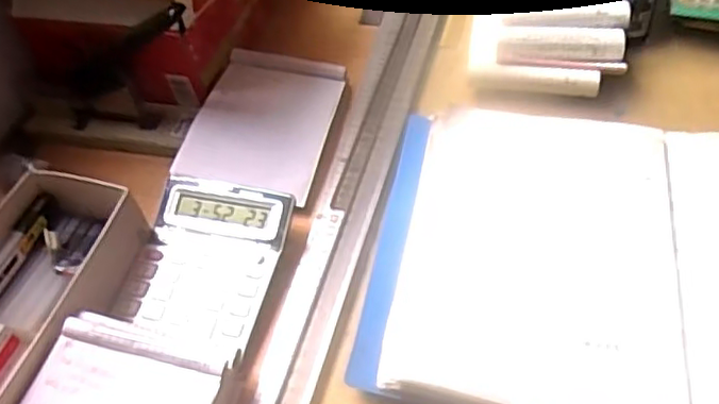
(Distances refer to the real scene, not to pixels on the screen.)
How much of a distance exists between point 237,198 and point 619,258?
357 mm

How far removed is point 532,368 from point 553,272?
0.331 ft

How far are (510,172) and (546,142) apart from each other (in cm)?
5.6

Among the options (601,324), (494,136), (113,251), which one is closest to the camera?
(601,324)

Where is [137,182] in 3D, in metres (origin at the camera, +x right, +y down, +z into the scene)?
(-0.257, -0.023, 0.769)

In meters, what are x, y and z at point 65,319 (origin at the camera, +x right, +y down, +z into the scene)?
(-0.236, 0.094, 0.533)

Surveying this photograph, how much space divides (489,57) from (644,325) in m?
0.351

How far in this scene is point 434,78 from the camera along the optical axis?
806mm

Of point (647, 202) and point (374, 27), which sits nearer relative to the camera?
point (647, 202)

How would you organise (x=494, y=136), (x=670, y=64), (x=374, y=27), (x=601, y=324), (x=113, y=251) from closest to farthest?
(x=601, y=324), (x=113, y=251), (x=494, y=136), (x=670, y=64), (x=374, y=27)

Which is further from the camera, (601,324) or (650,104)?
(650,104)

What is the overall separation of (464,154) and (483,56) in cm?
14.8

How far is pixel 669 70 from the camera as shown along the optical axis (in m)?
0.770

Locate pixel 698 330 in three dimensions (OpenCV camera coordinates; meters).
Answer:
(0.268, 0.101, 0.525)

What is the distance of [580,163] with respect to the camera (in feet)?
2.174

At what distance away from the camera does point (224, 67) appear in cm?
78.3

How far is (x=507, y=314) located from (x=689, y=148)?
26.0cm

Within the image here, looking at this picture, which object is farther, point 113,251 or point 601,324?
point 113,251

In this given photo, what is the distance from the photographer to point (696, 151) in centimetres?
64.4

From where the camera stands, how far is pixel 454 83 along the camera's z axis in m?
0.795

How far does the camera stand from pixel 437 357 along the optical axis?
1.724 ft

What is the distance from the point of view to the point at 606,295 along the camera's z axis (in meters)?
0.563

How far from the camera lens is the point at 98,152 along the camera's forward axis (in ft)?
2.563
